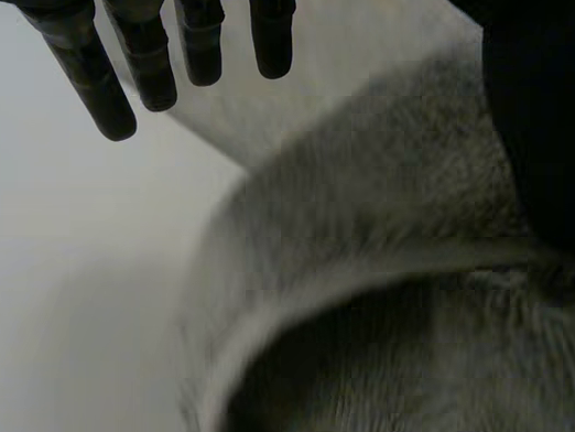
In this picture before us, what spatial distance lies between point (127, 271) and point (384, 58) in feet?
1.259

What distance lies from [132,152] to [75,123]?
0.212ft

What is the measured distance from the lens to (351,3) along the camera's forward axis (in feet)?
1.626

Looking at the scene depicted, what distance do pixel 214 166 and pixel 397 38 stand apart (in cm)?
26.3

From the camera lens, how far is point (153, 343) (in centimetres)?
46.8

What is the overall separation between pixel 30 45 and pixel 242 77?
23.1 centimetres

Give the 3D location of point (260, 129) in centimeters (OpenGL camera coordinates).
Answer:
(-3.4, 10.7, -53.7)

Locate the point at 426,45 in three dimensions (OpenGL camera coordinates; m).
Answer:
(0.164, 0.201, -0.514)

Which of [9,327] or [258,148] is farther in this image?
[258,148]

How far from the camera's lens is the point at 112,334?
17.73 inches

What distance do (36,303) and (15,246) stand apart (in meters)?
0.060

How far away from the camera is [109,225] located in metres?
0.460

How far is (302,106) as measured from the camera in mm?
530

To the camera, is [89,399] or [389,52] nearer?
[89,399]

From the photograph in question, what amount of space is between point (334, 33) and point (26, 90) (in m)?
0.340

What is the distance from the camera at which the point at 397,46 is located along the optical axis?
51.2 centimetres

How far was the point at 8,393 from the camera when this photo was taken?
0.402 meters

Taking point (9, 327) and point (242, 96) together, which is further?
point (242, 96)

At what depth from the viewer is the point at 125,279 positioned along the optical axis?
462 mm

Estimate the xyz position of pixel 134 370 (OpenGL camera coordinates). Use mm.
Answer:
(-163, -166, -457)

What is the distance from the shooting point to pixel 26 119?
1.442 ft
